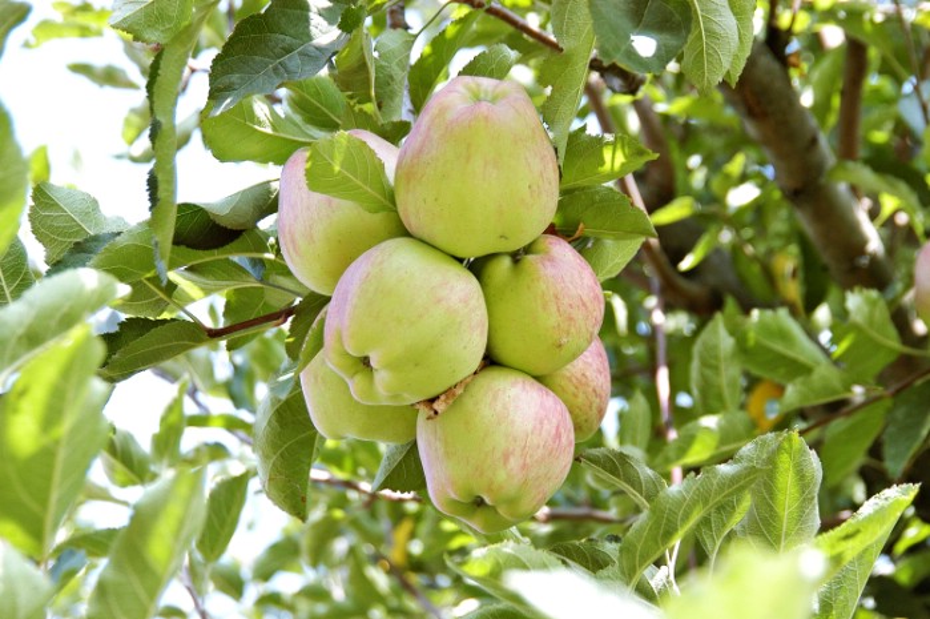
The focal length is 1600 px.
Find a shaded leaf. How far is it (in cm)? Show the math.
Position in the image: (285, 449)
Edge pixels: (282, 382), (290, 514)
Size in the image = √((290 − 282)² + (514 − 382)²) = 132 px
Physical size ≈ 6.1 cm
Depth = focal length × physical size ÷ size in the image = 1600 × 6.1 ÷ 132 = 73.9 cm
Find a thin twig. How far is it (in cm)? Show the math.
Position in the image: (252, 322)
Edge pixels: (206, 334), (296, 310)
Size in the image = √((296 − 206)² + (334 − 310)²) = 93 px
Physical size ≈ 4.3 cm
Depth = focal length × physical size ÷ size in the image = 1600 × 4.3 ÷ 93 = 74.0 cm
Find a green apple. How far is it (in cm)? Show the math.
Position in the image: (476, 169)
Edge pixels: (467, 256), (488, 79)
Size in the image = √((488 − 467)² + (256 − 79)²) = 178 px
Physical size ≈ 7.0 cm
Depth = focal length × physical size ÷ size in the image = 1600 × 7.0 ÷ 178 = 62.9 cm
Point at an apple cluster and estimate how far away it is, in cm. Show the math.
Position in the image: (454, 305)
Edge pixels: (426, 105), (498, 529)
Size in the image = √((498 − 426)² + (529 − 105)²) = 430 px
Physical size ≈ 17.0 cm
Depth = focal length × physical size ÷ size in the image = 1600 × 17.0 ÷ 430 = 63.3 cm
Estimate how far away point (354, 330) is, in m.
0.607
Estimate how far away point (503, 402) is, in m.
0.623
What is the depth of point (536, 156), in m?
0.637
